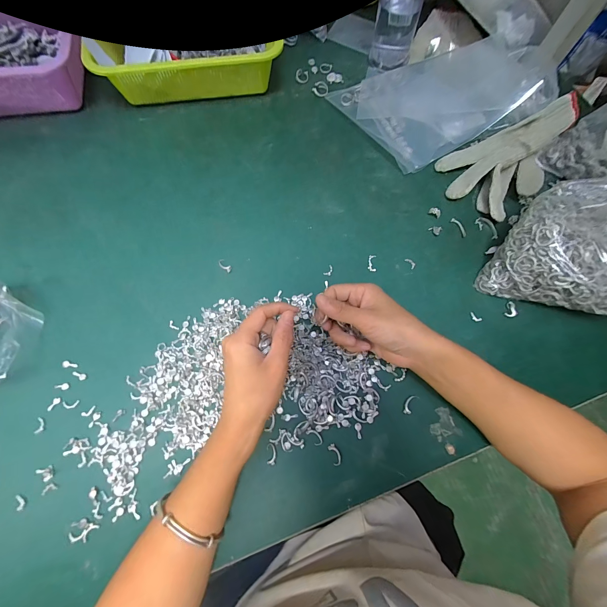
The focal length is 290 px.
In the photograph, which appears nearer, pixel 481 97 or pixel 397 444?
pixel 397 444

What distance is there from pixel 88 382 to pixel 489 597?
0.412 m

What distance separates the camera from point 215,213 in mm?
401

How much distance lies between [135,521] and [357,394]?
0.252 metres

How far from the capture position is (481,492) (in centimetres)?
94.5

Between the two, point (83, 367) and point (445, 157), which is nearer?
point (83, 367)

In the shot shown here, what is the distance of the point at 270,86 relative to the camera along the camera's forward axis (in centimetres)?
47.3

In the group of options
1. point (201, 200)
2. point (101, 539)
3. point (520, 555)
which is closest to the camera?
point (101, 539)

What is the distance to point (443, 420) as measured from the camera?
32.2 centimetres

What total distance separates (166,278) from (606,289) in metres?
0.490

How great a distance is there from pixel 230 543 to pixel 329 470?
11.4cm

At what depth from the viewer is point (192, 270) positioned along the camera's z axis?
37.3 cm

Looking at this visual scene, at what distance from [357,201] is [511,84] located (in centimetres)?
27.1

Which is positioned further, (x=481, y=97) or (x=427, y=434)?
(x=481, y=97)

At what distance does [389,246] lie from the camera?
0.389 meters

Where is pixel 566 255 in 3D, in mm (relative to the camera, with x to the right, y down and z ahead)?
(272, -49, 305)

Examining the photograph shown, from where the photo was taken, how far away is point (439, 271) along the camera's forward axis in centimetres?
37.7

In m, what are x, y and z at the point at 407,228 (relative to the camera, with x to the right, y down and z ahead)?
(0.141, -0.102, 0.400)

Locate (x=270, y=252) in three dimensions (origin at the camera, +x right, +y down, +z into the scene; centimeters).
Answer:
(-4.3, -6.6, 38.4)

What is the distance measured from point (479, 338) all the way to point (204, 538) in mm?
349

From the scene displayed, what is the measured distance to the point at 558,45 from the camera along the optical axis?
41.1 centimetres

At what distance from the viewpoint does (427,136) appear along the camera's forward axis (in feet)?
1.424

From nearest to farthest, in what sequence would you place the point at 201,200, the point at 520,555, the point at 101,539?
the point at 101,539 < the point at 201,200 < the point at 520,555
